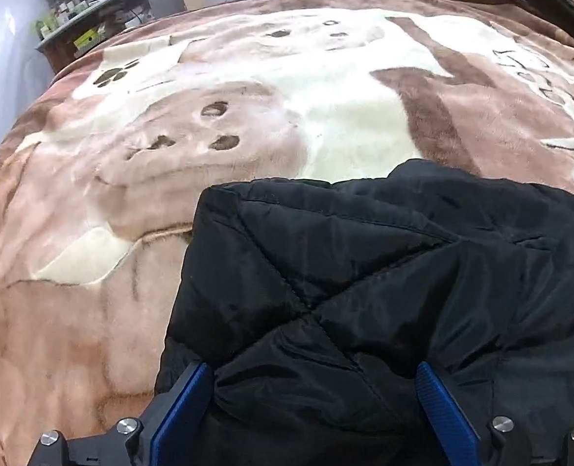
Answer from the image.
Say how far the black quilted jacket at (441,291) is from the spot at pixel (292,397). Give it in cm. If something is missing from the image, reply "absent".

7.7 cm

the spot at pixel (419,177) or the spot at pixel (312,198) nearer to camera

the spot at pixel (312,198)

how far between the spot at pixel (232,241) and the spot at pixel (82,294)
Give it in cm.

17.6 cm

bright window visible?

no

